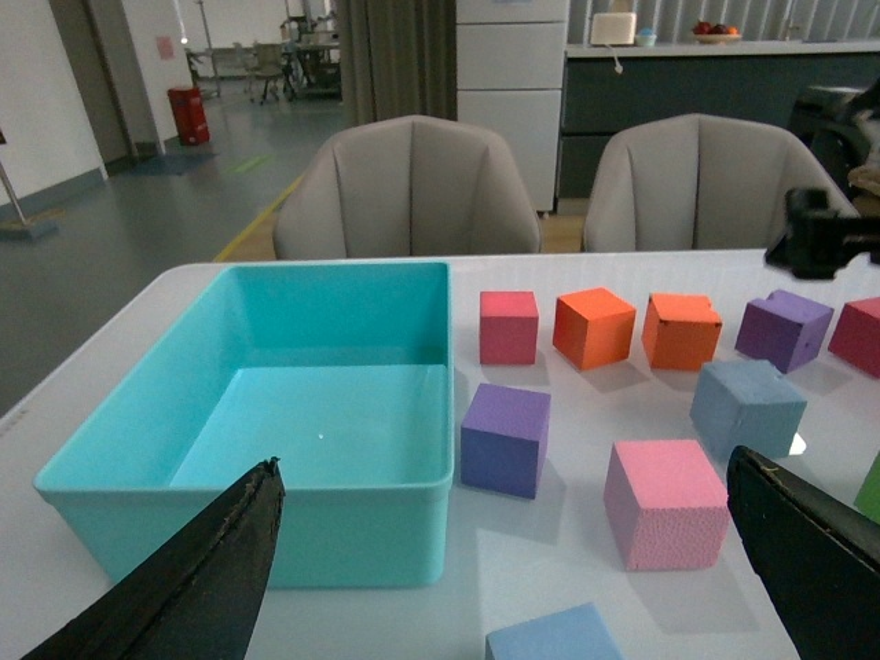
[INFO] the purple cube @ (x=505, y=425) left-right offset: 3.8 cm to the right.
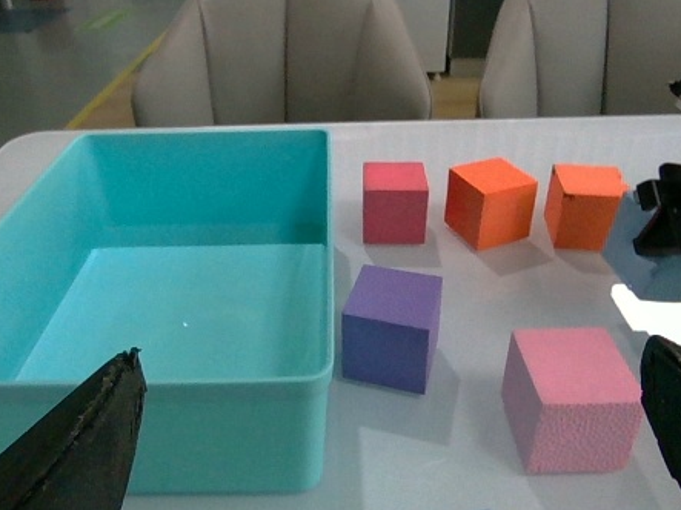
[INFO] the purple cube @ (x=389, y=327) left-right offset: 3.6 cm to the right.
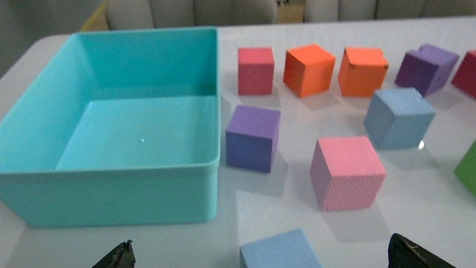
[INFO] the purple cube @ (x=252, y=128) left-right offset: 2.6 cm to the right.
